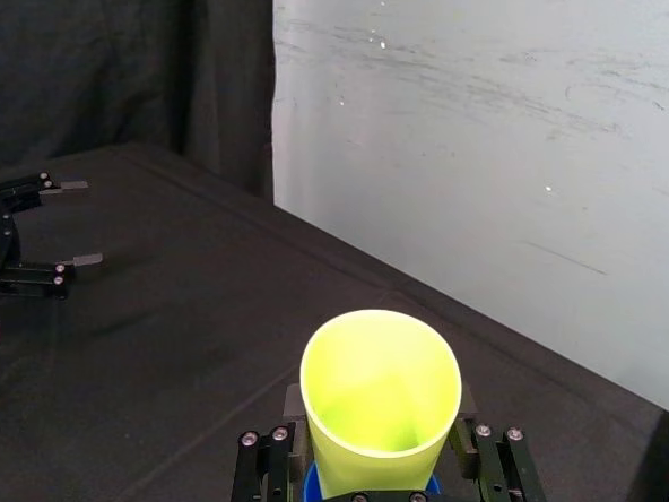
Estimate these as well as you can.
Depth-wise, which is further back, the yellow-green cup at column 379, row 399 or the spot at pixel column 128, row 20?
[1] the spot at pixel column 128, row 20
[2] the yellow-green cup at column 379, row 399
[1] the spot at pixel column 128, row 20
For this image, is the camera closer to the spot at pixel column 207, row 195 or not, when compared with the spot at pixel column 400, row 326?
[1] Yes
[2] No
[2] No
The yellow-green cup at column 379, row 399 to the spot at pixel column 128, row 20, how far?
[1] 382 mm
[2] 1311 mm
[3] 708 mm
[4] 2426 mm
[3] 708 mm
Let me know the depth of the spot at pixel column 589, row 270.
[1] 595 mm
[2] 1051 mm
[1] 595 mm
